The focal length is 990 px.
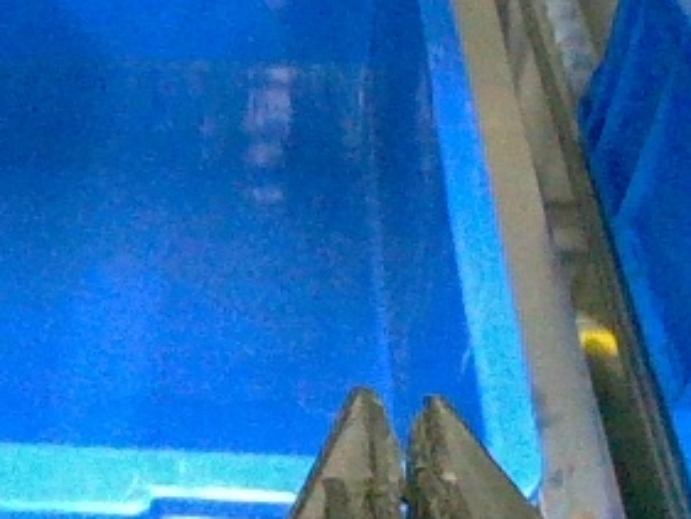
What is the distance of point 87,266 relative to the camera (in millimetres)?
582

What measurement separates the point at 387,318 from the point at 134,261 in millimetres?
157

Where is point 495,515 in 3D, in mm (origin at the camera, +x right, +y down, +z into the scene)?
(12, 21, 81)

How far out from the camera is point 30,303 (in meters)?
0.56

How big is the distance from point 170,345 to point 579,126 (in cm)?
31.0

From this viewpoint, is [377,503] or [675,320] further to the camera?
[675,320]

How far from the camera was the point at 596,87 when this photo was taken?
0.66m

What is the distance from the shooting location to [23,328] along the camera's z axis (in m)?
0.55

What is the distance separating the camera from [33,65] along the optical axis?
74.0cm

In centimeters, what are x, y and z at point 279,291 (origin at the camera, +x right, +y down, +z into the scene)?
(-3.9, 1.8, 57.8)

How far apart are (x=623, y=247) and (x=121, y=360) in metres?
0.30

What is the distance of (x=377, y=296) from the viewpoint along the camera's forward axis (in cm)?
58.1

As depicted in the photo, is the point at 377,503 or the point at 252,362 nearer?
the point at 377,503

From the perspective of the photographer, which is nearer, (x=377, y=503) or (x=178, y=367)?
(x=377, y=503)

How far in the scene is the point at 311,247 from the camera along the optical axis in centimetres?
60.8

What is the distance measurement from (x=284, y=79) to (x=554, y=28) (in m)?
0.20

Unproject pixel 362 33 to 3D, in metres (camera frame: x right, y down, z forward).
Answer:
(0.013, -0.172, 0.739)

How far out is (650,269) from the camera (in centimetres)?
56.2

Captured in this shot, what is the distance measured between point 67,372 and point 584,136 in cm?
36.3

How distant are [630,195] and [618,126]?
55 mm

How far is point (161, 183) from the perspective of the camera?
2.099 ft
